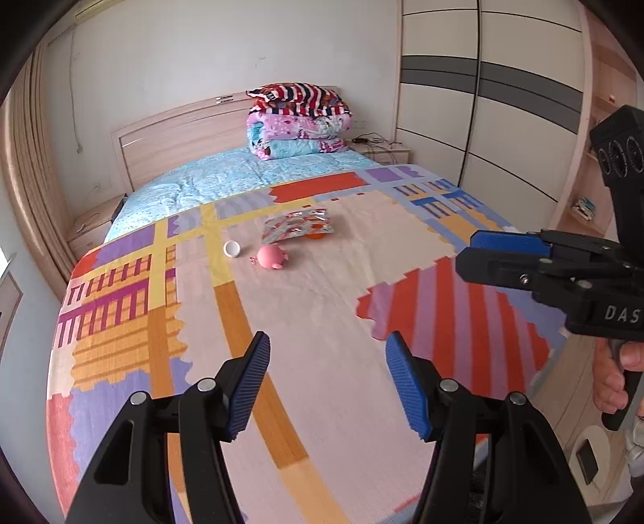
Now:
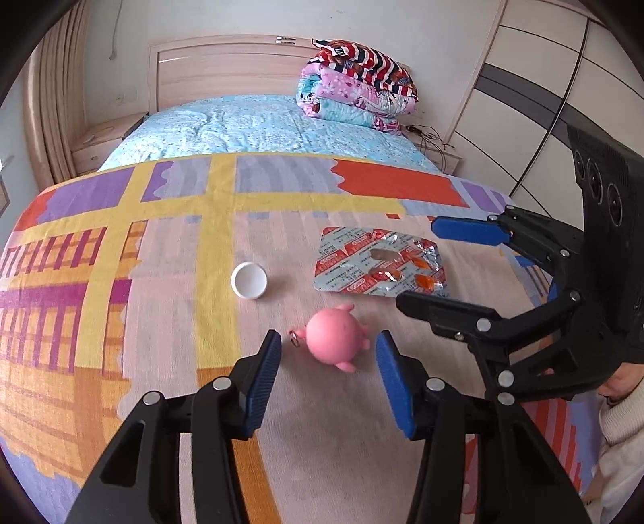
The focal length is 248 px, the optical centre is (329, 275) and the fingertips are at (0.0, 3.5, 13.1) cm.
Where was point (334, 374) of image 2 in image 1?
[274, 272]
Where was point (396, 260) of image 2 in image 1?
[300, 222]
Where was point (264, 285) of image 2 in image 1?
[238, 248]
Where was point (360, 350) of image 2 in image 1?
[284, 259]
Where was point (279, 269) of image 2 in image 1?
[245, 244]
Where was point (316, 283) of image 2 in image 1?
[263, 242]
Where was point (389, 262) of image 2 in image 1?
[297, 223]
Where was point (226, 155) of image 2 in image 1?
[207, 204]
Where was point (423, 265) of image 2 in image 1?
[316, 220]
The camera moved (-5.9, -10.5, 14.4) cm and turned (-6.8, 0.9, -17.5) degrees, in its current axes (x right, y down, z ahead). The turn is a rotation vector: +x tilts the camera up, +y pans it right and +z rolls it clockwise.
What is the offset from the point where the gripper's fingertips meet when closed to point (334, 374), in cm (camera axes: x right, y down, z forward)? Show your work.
Same point in image 1: (274, 272)
Lens distortion: small
With the camera's turn undone = (274, 272) rotated by (6.8, -0.9, 17.5) degrees = (277, 225)
Disparity in y = 225 − 374 = -149 px
Pixels from centre = 225 − 275 = -50 px
Depth = (focal length × move down − pixels from centre × move ahead) / disparity = (248 × (-10.5) − (-50) × 14.4) / (-149) = (-2604 − (-720)) / (-149) = -1884 / (-149) = 12.6 cm
Right of the camera ≈ 0.3 cm
Down from the camera ≈ 5.3 cm
Offset = (right, down, depth) − fingertips = (0.3, 5.3, 12.6) − (0.0, 3.5, 13.1) = (0.3, 1.8, -0.5) cm
Would closing now pinch that exact spot? maybe
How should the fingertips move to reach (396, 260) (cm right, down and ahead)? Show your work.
Same point in image 1: (300, 222)
Lens distortion: small
With the camera's turn undone = (300, 222) rotated by (6.8, -0.9, 17.5) degrees = (318, 183)
Disparity in x = 318 − 396 = -78 px
Pixels from centre = 318 − 329 = -11 px
Depth = (focal length × move right − pixels from centre × move ahead) / disparity = (248 × (-5.9) − (-11) × 14.4) / (-78) = (-1463.2 − (-158.4)) / (-78) = -1304.8 / (-78) = 16.7 cm
Right of the camera ≈ 4.7 cm
Down from the camera ≈ -1.1 cm
Offset = (right, down, depth) − fingertips = (4.7, -1.1, 16.7) − (0.0, 3.5, 13.1) = (4.7, -4.6, 3.6) cm
Would closing now pinch that exact spot? no
